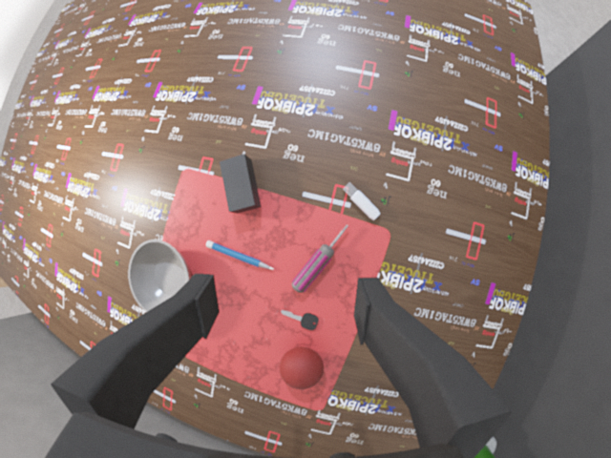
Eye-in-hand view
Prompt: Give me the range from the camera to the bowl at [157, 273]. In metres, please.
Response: around 0.373 m

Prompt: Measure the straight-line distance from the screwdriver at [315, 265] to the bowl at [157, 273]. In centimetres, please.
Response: around 24.2 cm

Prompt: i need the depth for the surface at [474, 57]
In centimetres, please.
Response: around 32.0 cm

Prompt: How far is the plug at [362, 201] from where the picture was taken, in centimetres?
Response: around 32.9 cm

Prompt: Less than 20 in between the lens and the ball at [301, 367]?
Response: yes

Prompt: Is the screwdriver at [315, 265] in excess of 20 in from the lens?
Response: no

